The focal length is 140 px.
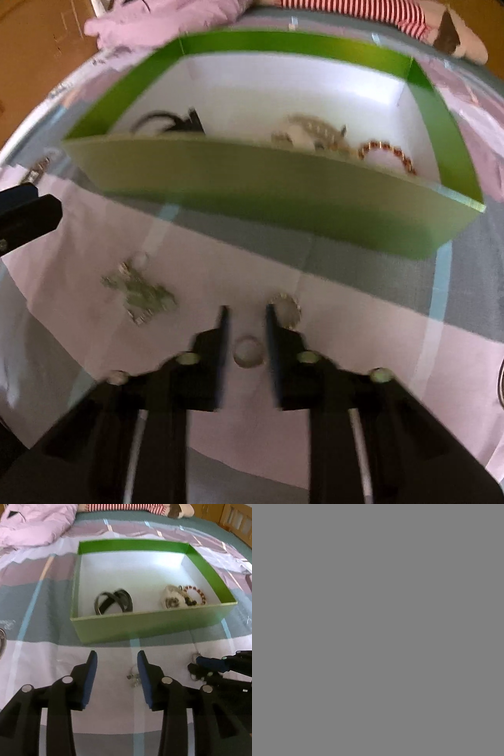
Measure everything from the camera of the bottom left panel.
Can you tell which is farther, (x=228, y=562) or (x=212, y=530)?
(x=212, y=530)

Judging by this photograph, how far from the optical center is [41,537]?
0.327 meters

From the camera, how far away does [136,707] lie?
0.561 feet

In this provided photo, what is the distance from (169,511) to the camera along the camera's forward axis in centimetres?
64.8

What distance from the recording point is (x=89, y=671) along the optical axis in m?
0.089

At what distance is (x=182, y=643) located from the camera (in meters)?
0.225

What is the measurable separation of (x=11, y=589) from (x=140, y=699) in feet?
1.228

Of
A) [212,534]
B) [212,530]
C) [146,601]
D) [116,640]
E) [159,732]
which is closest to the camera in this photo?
[159,732]

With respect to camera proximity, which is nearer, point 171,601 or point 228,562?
point 171,601

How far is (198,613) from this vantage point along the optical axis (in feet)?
0.623

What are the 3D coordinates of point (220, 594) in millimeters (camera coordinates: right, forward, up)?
(196, 231, 68)

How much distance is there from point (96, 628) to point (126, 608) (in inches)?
3.16

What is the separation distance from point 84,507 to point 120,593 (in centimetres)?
80.7

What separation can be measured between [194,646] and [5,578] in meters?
0.506

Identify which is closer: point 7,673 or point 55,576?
point 7,673

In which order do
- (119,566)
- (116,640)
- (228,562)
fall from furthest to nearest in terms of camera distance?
1. (228,562)
2. (119,566)
3. (116,640)

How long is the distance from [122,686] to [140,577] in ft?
0.757

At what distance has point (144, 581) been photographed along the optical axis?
291mm

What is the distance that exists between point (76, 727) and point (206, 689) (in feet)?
0.558

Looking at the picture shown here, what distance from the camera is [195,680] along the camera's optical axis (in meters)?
0.195

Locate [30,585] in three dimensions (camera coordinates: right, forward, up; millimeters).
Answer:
(-228, 262, 103)

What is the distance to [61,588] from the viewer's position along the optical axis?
0.864ft

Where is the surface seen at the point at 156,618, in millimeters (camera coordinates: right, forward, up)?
(40, 178, 14)
